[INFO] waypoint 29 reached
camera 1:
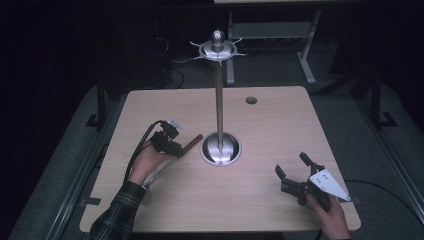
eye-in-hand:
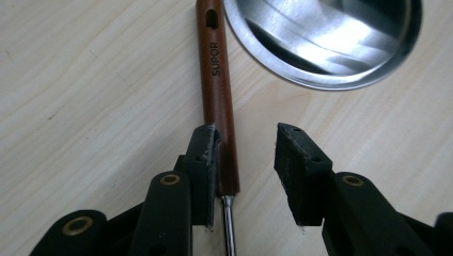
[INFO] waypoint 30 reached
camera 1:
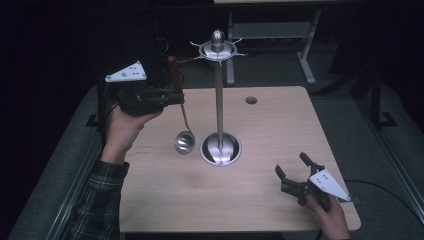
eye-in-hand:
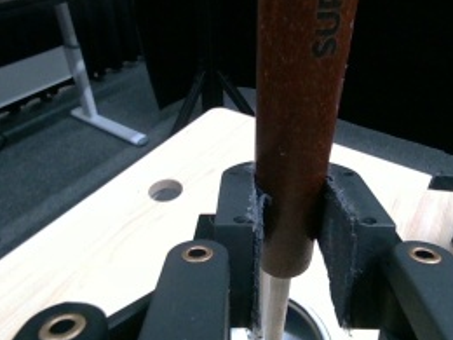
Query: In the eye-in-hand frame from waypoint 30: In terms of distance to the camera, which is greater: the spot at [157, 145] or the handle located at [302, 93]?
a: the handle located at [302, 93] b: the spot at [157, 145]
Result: b: the spot at [157, 145]
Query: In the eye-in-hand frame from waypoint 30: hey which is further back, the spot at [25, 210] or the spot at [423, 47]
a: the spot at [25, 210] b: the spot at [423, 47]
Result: a: the spot at [25, 210]
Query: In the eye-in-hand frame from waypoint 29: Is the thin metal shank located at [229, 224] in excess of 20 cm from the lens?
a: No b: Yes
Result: a: No
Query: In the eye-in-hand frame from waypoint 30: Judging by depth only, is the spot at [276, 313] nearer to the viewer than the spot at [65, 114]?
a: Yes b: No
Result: a: Yes
